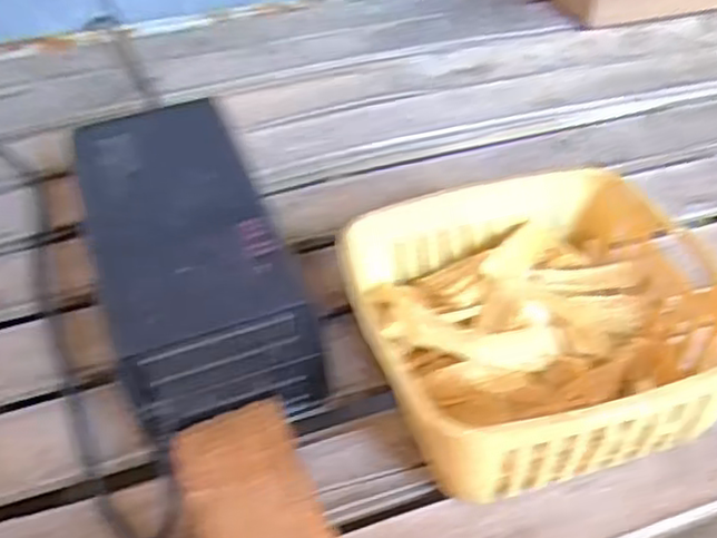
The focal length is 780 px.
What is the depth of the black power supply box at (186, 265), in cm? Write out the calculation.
Opposite edges: (160, 108), (231, 408)
Physical size ≈ 18.6 cm
Size in pixels = √((231 − 160)² + (408 − 108)²) = 308 px
Distance from the camera = focal length × physical size ÷ size in pixels = 780 × 18.6 ÷ 308 = 47.1 cm
